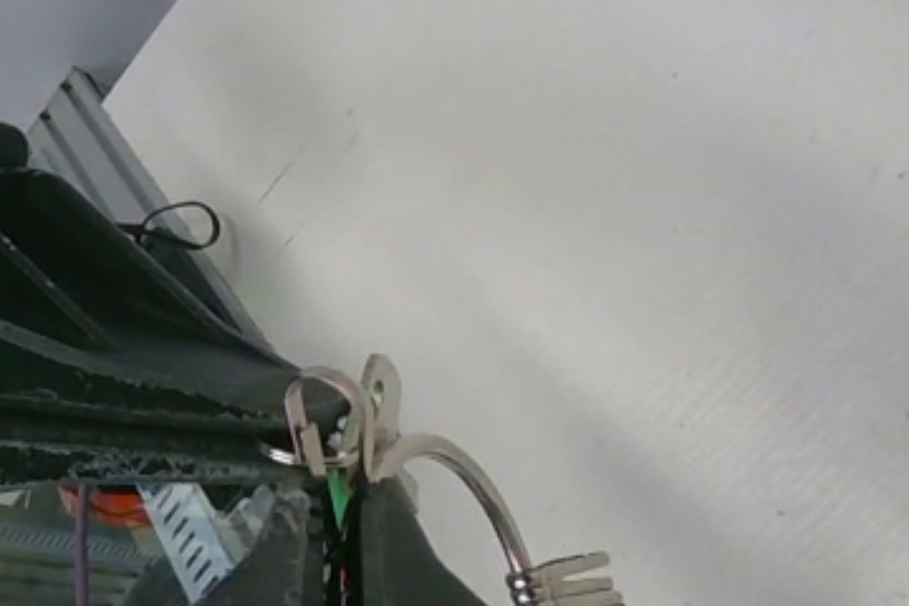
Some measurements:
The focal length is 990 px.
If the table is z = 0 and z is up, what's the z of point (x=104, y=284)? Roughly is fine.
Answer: roughly 284 millimeters
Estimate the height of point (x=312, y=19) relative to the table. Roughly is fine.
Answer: roughly 0 millimeters
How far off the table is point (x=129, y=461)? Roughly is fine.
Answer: roughly 292 millimeters
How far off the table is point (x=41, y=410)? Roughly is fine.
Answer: roughly 304 millimeters
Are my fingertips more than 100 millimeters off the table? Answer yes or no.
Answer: yes
